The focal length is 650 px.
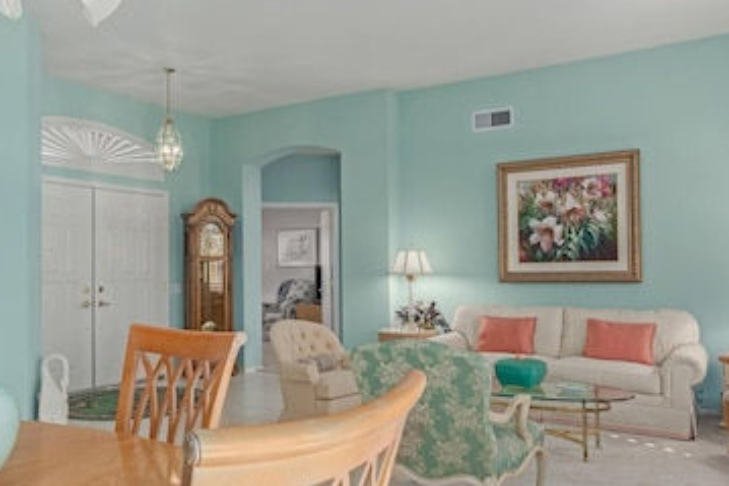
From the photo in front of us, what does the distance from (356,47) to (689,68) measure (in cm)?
271

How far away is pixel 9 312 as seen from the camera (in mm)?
4109

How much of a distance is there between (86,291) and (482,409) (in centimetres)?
493

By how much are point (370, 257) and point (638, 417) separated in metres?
2.95

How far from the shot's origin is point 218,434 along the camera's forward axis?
0.56m

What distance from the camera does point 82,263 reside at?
6428 millimetres

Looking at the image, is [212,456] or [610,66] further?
[610,66]

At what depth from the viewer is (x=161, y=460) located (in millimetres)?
1476

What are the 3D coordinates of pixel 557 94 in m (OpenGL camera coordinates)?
(1.74, 1.34, -6.05)

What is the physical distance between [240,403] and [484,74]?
3.84 m

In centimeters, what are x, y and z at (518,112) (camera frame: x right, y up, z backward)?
(144, 122, -623)

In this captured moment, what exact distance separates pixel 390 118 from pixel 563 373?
3.11 metres

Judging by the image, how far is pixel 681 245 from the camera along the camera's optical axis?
5.49 metres

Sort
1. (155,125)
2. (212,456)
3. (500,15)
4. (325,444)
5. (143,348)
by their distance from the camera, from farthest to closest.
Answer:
1. (155,125)
2. (500,15)
3. (143,348)
4. (325,444)
5. (212,456)

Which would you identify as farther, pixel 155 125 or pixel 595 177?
pixel 155 125

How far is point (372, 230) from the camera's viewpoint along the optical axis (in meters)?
6.74

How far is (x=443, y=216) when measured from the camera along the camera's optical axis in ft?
21.6

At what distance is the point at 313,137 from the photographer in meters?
7.14

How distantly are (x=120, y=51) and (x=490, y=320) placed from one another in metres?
3.91

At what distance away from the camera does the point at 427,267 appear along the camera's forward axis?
630cm

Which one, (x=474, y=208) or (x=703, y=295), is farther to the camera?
(x=474, y=208)

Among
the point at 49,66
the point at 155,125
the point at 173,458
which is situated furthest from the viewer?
the point at 155,125

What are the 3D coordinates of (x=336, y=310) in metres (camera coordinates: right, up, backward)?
(-0.43, -1.00, -9.60)
